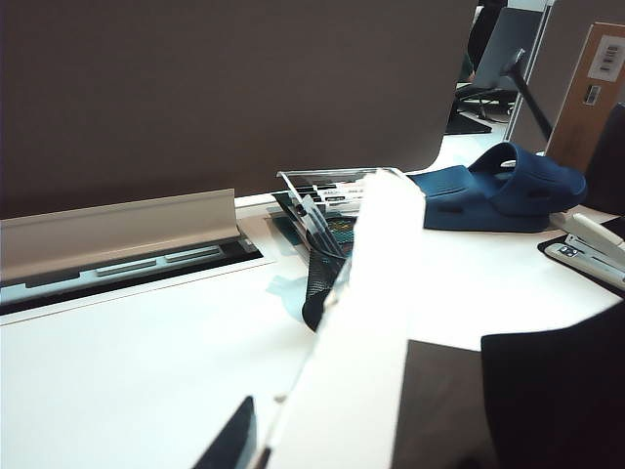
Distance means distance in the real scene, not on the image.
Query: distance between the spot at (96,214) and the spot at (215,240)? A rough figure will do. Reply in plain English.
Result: The distance is about 144 mm.
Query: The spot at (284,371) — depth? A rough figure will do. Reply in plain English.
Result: Close to 406 mm.
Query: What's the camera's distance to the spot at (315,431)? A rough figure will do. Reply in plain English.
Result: About 73 mm.
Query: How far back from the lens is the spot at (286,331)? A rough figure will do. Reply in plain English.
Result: About 451 mm from the camera.
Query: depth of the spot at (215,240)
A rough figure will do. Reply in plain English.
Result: It's 592 mm away.
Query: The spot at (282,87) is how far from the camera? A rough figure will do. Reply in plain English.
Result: About 605 mm from the camera.
